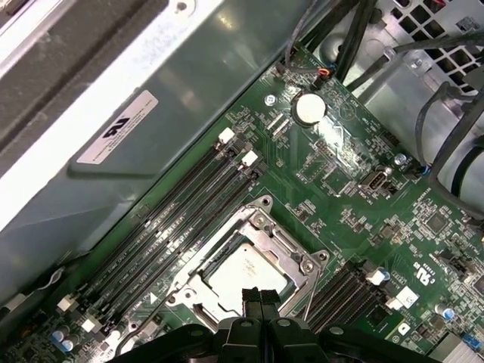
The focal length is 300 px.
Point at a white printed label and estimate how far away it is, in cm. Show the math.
Location: (145, 102)
Edges: (86, 163), (152, 94)
Span in pixels = sqrt((152 - 86)^2 + (163 - 94)^2) = 95 px
Actual span: about 3.0 cm
Depth = focal length * actual span / span in pixels = 300 * 3.0 / 95 = 9.5 cm
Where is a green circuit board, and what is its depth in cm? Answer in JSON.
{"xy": [397, 226], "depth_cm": 21.1}
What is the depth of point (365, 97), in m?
0.22
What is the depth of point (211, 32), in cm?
9.3
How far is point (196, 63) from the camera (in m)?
0.10
